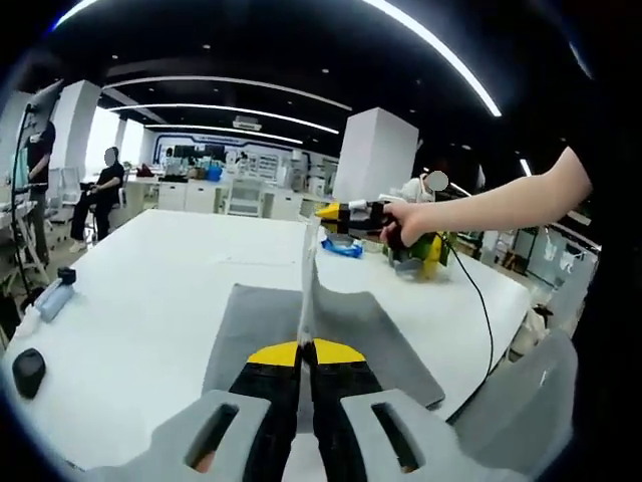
<question>How far does the camera sit from point (285, 74)? No need to be exact.</question>
<answer>2.7 meters.</answer>
<question>Point (305, 409) is it farther from camera than point (253, 216)? Answer yes or no.</question>
<answer>No.</answer>
<question>what's the gap in depth from point (216, 204) to point (195, 162)
No need to be exact.</question>
<answer>2.2 meters.</answer>
<question>How far from the camera would you say point (326, 196) is? No need to be exact.</question>
<answer>4.0 meters.</answer>
<question>how about point (318, 383), is it farther than 0.045 meters from the camera
Answer yes or no.</question>
<answer>Yes.</answer>
